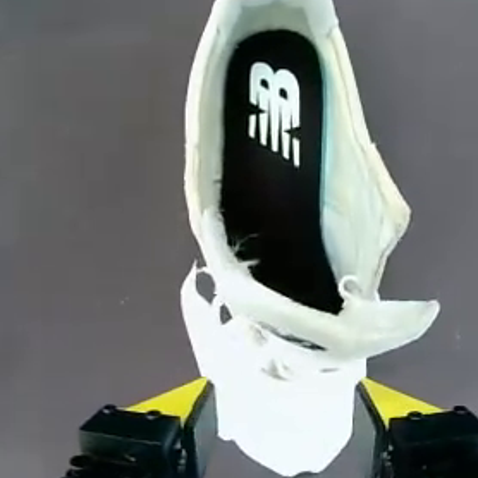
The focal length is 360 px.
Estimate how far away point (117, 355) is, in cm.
23.3
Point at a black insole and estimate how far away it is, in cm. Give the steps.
Position in the image: (270, 196)
Opposite edges: (221, 178), (321, 170)
Apparent span = √((321 - 221)² + (178 - 170)²) = 100 px
Physical span ≈ 5.6 cm
Depth = focal length × physical span / apparent span = 360 × 5.6 / 100 = 20.2 cm
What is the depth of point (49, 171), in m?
0.21
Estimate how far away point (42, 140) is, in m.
0.21
